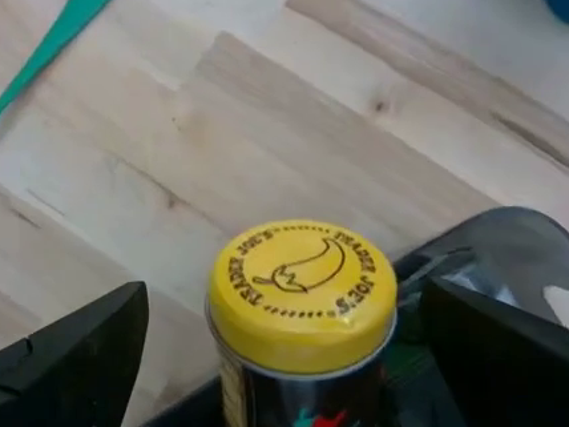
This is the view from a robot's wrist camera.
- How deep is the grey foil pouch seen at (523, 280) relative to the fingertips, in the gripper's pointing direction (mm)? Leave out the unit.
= 52
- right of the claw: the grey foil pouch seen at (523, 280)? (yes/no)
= yes
